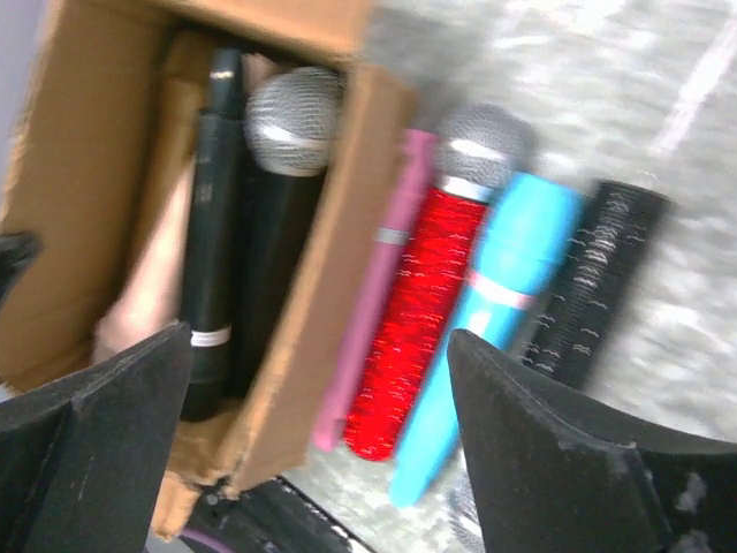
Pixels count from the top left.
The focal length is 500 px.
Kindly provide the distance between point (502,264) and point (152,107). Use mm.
About 235 mm apart.
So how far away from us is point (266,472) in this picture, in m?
Estimated at 0.302 m.
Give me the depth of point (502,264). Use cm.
28.2 cm or so.
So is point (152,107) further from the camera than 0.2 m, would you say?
yes
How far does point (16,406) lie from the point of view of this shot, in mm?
I'd estimate 83 mm.
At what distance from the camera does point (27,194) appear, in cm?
24.8 cm or so.
